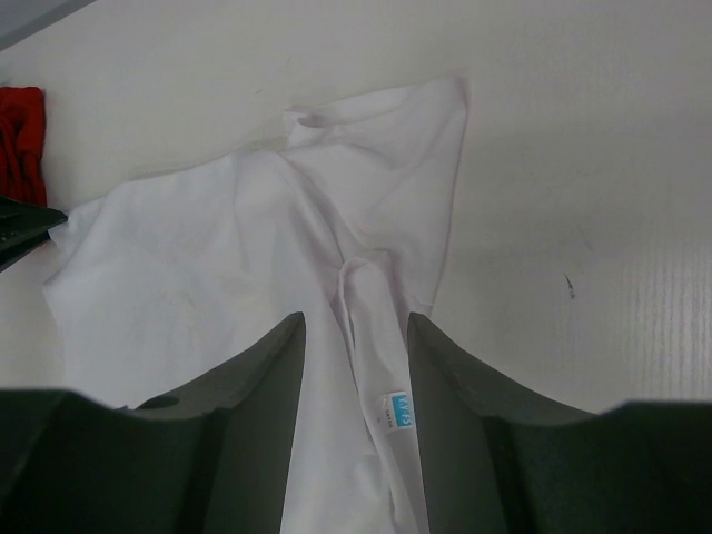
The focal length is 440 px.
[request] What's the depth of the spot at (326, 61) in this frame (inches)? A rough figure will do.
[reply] 12
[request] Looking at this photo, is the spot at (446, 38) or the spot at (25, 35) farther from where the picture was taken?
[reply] spot at (25, 35)
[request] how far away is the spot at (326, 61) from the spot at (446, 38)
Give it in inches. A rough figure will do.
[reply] 4
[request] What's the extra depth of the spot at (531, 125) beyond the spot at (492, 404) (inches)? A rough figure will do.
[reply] 7
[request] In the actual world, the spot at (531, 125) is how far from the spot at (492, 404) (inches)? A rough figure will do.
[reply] 8
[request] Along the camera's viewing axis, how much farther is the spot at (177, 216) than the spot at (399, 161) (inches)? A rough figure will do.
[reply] 4
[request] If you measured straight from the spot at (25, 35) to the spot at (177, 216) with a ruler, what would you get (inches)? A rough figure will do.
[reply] 15
